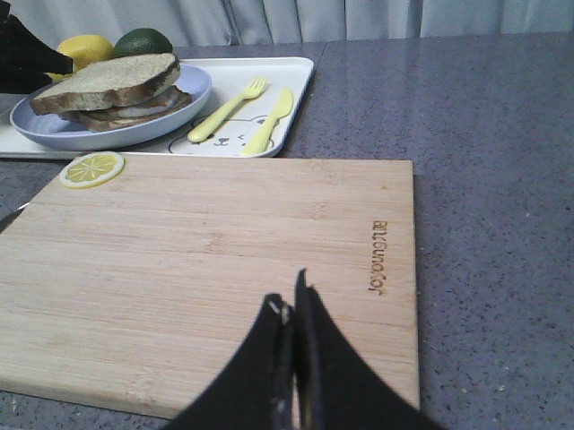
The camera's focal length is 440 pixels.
Compute the depth of the pale yellow plastic fork located at (229, 109) in camera coordinates. (Unit: centimeters) 51.6 cm
What depth would a depth sensor at the camera report for the plain bread slice located at (107, 75)? (Unit: centimeters) 48.6 cm
how far away is the spot at (356, 95) from the camera in this shot
(Unit: centimeters) 54.0 cm
Depth to the spot at (55, 35), please. (Unit: centimeters) 79.5 cm
For this image, is the spot at (431, 81) less than 41 cm away from the camera? no
Check if the spot at (458, 390) is closer to camera than the spot at (216, 144). yes
